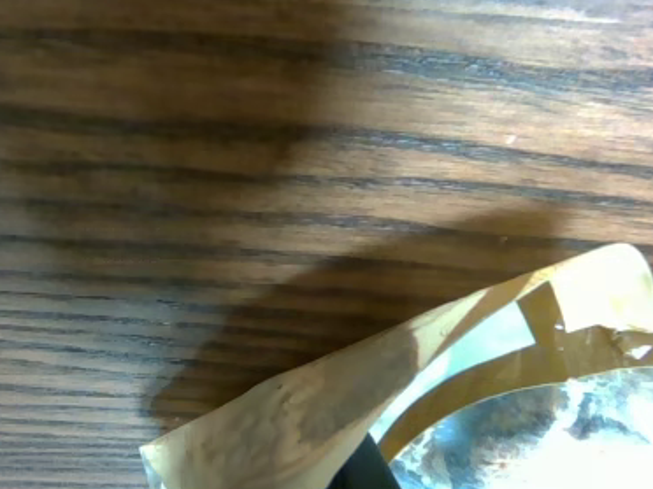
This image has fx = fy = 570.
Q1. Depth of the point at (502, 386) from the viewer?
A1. 9.0 cm.

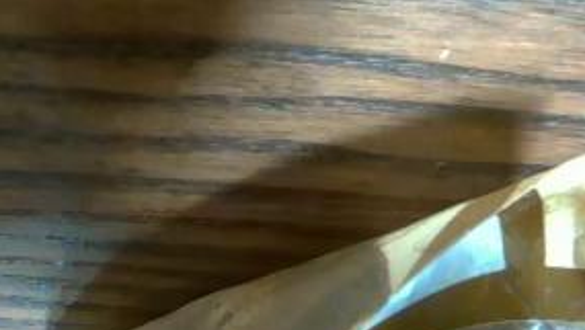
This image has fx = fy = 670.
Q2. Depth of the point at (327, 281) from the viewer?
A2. 8.6 cm.

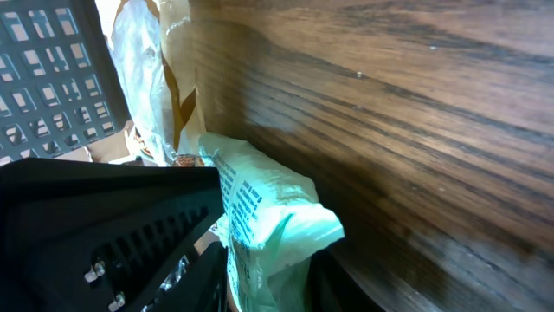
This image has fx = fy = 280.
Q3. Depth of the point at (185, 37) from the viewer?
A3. 14.2 cm.

